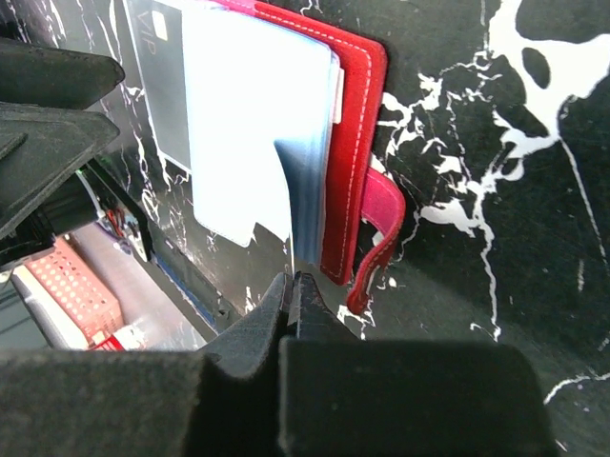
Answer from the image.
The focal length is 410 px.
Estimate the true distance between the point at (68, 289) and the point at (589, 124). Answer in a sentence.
A string stretched from the point at (68, 289) to the point at (589, 124) would measure 0.841 meters.
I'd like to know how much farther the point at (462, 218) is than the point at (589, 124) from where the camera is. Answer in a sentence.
The depth of the point at (462, 218) exceeds that of the point at (589, 124) by 0.036 meters.
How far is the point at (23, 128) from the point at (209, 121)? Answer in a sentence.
The 3D distance between the point at (23, 128) and the point at (209, 121) comes to 0.076 meters.
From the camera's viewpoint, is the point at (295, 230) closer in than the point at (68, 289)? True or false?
true
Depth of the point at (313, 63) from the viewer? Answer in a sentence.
Along the camera's viewing axis, the point at (313, 63) is 0.131 meters out.
